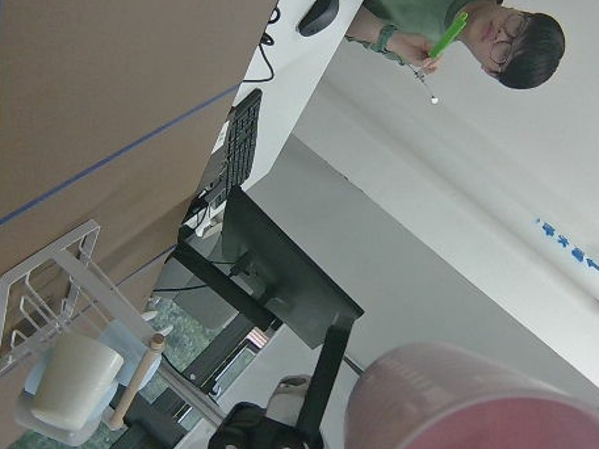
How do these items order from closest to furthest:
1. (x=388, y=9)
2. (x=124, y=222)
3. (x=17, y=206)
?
1. (x=17, y=206)
2. (x=124, y=222)
3. (x=388, y=9)

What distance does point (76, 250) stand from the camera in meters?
0.77

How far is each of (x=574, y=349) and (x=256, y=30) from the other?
2.17 meters

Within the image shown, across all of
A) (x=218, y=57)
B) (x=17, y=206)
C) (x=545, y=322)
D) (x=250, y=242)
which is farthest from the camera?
(x=545, y=322)

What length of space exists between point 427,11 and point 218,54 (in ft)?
3.35

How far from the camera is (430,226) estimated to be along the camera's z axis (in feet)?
8.20

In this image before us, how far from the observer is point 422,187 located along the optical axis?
2.61 m

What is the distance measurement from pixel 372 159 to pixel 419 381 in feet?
7.74

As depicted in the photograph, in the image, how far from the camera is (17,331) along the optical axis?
0.79 m

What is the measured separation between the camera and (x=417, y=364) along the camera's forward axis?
0.28 m

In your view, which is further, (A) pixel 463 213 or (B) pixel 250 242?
(A) pixel 463 213

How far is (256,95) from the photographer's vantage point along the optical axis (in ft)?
4.05

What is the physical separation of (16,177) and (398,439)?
1.428ft

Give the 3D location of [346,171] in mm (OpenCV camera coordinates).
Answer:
(191, -219, 2495)

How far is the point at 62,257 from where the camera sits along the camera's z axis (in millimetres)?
701

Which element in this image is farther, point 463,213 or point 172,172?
point 463,213

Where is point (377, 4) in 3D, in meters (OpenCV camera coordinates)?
(0.206, -0.580, 1.582)

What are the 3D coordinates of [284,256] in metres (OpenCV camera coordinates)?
(-0.027, 0.057, 1.092)

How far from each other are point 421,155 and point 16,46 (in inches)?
94.06

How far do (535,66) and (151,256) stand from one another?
103.1cm

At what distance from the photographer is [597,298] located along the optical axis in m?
2.56

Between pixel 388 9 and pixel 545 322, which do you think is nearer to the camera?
pixel 388 9

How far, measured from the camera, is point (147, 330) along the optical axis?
0.68 meters
